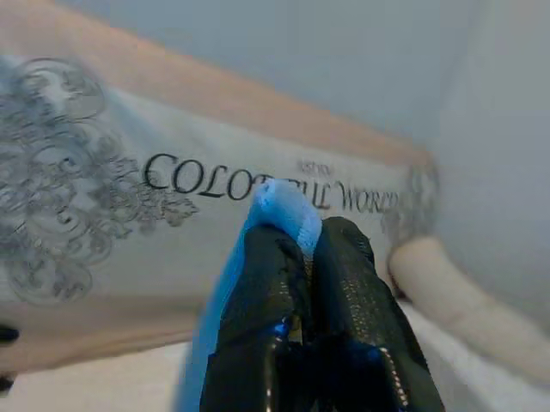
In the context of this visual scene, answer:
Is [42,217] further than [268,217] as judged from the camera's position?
Yes

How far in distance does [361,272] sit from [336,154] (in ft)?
2.509

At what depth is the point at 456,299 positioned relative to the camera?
0.934 metres

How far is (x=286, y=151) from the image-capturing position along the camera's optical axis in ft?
2.369

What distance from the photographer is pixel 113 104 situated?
51.2 centimetres

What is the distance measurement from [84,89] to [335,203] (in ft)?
1.802

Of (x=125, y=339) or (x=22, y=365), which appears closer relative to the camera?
(x=22, y=365)

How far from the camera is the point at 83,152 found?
1.608 ft

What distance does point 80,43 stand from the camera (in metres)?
0.484

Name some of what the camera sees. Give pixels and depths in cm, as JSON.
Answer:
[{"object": "blue cloth", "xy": [284, 210], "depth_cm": 8.7}]

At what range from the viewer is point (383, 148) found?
91.3 centimetres

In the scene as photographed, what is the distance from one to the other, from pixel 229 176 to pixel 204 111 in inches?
4.82

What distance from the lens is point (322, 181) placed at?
791mm

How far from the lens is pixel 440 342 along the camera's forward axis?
866 millimetres

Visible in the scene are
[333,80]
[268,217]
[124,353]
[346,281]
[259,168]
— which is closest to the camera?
[346,281]

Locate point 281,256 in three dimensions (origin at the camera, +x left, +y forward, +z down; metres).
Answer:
(-0.001, 0.071, 0.010)

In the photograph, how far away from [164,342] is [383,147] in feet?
2.244

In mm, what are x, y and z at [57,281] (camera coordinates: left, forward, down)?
(306, 494, 108)
